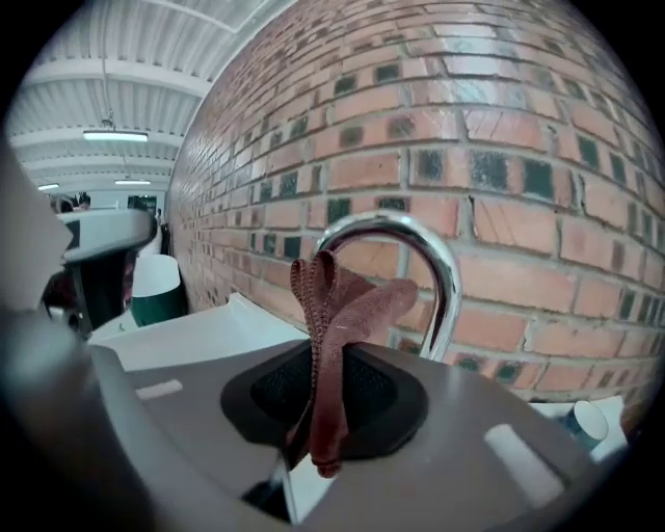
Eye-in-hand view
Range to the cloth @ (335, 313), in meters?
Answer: It's about 0.105 m away.
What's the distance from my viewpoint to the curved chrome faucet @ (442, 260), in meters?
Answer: I'd say 0.100 m.
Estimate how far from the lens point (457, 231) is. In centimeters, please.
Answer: Close to 15.1 cm.
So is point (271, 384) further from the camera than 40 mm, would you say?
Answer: Yes
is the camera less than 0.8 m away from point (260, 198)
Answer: Yes
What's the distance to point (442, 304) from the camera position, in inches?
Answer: Around 4.2 in.
